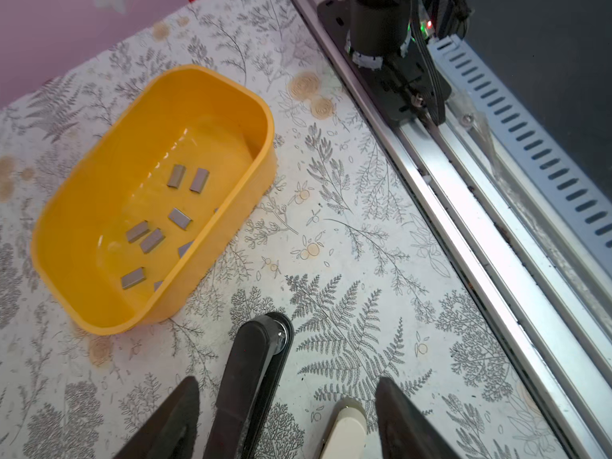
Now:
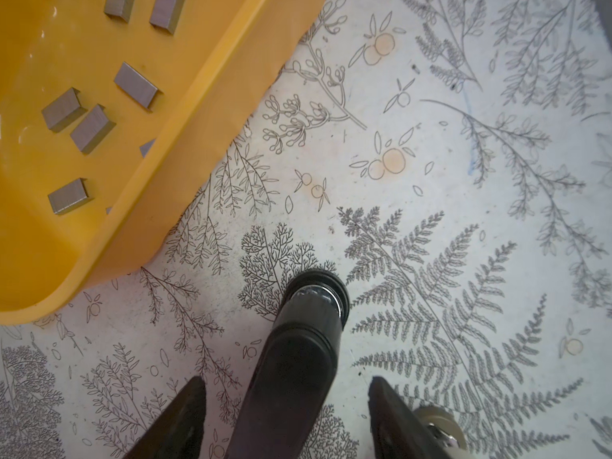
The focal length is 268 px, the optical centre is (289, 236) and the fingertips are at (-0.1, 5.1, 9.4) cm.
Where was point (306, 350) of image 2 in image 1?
[255, 330]
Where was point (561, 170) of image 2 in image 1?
[396, 249]
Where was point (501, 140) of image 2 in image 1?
[365, 236]
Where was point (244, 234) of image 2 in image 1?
[233, 294]
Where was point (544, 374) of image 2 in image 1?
[410, 368]
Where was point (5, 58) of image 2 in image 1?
[112, 207]
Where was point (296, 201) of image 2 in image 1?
[262, 273]
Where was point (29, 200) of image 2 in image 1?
[109, 279]
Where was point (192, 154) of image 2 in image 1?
[208, 249]
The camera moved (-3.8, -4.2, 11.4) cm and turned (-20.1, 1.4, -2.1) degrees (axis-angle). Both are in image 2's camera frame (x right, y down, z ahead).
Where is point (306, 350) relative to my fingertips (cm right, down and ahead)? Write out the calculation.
Same point in image 1: (255, 330)
Lens distortion: small
Corrected for the turn = (255, 330) rotated by (20.1, -1.4, 2.1) degrees = (249, 231)
Parallax in y = 231 - 350 = -119 px
Pixels from centre = 231 - 236 = -5 px
Depth = (focal length * move down - pixels from centre * move ahead) / parallax = (268 * (-4.2) - (-5) * 11.4) / (-119) = (-1125.6 - (-57)) / (-119) = -1068.6 / (-119) = 9.0 cm
Right of the camera ≈ 0.6 cm
Down from the camera ≈ 3.6 cm
From the fingertips = (right, down, depth) - fingertips = (0.6, 3.6, 9.0) - (-0.1, 5.1, 9.4) = (0.7, -1.5, -0.4) cm
Is that point where the fingertips would close? maybe
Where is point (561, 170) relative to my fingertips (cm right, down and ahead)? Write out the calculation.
Same point in image 1: (396, 249)
Lens distortion: small
Corrected for the turn = (396, 249) rotated by (20.1, -1.4, 2.1) degrees = (394, 157)
Parallax in x = 394 - 561 = -167 px
Pixels from centre = 394 - 289 = 105 px
Depth = (focal length * move right - pixels from centre * move ahead) / parallax = (268 * (-3.8) - 105 * 11.4) / (-167) = (-1018.4 - 1197) / (-167) = -2215.4 / (-167) = 13.3 cm
Right of the camera ≈ 13.6 cm
Down from the camera ≈ -3.1 cm
From the fingertips = (right, down, depth) - fingertips = (13.6, -3.1, 13.3) - (-0.1, 5.1, 9.4) = (13.7, -8.2, 3.9) cm
Is that point where the fingertips would close? no
